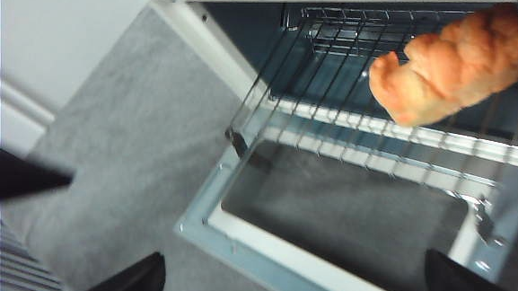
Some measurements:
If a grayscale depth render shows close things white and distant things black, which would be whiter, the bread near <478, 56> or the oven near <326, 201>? The bread
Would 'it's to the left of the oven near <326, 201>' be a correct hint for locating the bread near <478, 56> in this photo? No
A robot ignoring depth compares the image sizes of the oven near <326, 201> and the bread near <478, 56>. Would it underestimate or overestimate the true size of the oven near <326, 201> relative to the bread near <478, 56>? Underestimate
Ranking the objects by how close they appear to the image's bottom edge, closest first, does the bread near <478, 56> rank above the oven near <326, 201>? No
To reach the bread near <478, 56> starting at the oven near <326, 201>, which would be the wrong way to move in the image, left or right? Left
